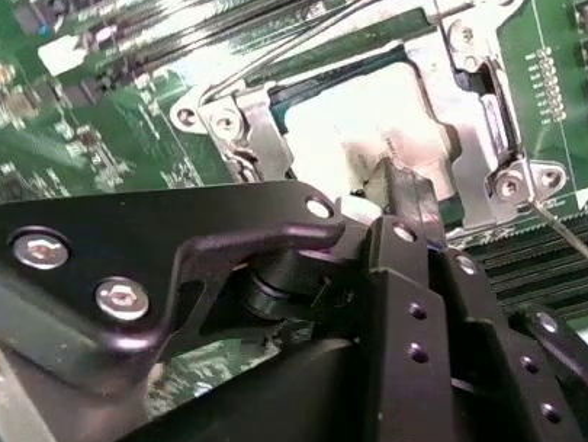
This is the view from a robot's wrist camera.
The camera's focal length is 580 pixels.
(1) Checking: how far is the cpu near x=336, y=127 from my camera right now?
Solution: 6.3 inches
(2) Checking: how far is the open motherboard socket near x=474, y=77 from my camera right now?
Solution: 6.1 inches
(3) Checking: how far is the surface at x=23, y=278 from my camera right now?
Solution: 2.8 inches
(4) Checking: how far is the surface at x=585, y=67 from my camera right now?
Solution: 5.8 inches
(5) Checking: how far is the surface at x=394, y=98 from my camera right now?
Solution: 6.0 inches
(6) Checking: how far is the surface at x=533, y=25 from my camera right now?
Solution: 5.7 inches
